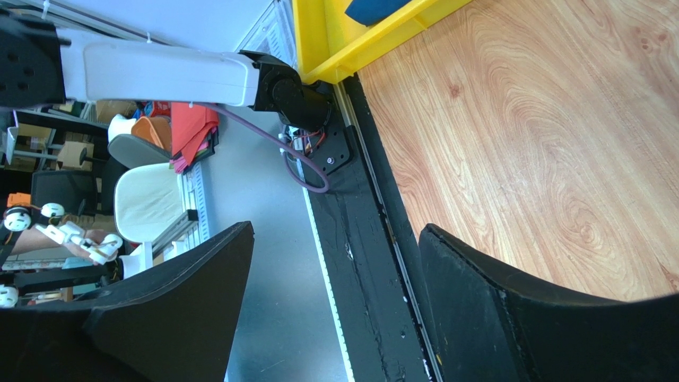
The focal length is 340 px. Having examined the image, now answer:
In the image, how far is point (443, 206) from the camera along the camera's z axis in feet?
1.312

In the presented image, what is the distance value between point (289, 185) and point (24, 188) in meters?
4.433

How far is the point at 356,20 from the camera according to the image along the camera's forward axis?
493mm

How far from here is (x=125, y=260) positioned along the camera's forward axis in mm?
954

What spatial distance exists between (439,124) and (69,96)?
0.389 m

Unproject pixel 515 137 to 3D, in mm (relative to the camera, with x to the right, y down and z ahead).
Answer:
(186, -54, 351)

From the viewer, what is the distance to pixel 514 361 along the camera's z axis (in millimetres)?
69

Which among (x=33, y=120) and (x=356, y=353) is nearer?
(x=356, y=353)

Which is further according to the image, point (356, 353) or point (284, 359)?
point (284, 359)

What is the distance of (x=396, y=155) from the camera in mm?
453

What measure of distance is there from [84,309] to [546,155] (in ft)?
1.223

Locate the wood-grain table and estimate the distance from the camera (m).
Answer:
(518,143), 0.349 m

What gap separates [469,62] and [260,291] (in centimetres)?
50.4

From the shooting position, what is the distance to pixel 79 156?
3420mm

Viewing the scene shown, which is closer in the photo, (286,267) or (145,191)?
(286,267)

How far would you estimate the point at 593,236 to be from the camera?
298mm

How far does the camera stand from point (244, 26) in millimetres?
750

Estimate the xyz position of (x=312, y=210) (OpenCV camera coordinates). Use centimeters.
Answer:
(-3.6, 3.3, 55.0)
